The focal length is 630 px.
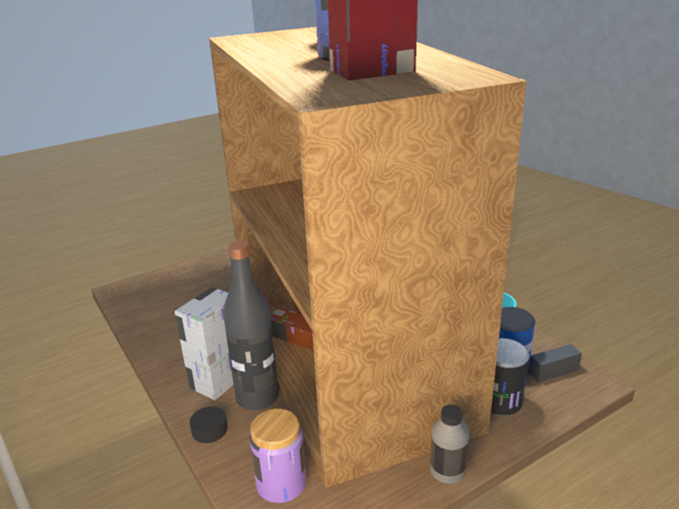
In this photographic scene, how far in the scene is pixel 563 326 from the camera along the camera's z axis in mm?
2657

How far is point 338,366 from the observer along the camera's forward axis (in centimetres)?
83.4

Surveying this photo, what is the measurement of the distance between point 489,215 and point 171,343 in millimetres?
727

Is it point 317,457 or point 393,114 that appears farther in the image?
point 317,457

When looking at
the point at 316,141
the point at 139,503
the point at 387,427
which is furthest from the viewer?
the point at 139,503

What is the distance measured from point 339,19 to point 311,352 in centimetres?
64.3

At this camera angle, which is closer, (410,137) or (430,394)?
(410,137)

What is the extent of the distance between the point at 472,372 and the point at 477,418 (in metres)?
0.099

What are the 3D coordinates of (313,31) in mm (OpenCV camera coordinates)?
(-44, -383, 1085)

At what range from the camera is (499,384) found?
1.015 metres

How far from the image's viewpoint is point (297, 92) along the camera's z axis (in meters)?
0.734

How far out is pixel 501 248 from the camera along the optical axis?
33.41 inches

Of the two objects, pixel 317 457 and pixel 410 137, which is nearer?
pixel 410 137

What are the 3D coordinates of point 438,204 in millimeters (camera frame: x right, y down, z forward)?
(122, -61, 777)

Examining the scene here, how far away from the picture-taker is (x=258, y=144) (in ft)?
3.831

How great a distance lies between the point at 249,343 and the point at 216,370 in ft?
0.380

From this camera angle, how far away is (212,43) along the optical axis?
1.046 metres

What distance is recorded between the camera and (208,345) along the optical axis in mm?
1054

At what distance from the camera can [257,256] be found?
1.272 meters

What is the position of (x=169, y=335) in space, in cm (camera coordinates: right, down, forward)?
(-34.5, 16.5, 128.1)

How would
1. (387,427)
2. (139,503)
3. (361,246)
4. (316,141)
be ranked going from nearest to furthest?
(316,141), (361,246), (387,427), (139,503)

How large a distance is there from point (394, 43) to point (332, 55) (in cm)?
8.3

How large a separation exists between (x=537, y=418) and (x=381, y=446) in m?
0.285
